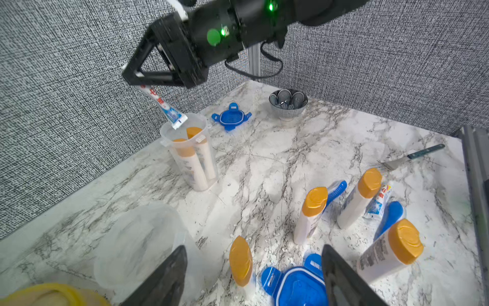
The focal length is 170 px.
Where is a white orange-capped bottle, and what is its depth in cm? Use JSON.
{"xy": [316, 198], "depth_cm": 21.5}
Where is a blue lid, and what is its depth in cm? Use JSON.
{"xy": [296, 287], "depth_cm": 24.7}
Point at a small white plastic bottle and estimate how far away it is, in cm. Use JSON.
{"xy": [367, 187], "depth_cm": 22.6}
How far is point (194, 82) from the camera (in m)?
0.212
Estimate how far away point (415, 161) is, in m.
0.400
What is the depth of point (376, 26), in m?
0.477
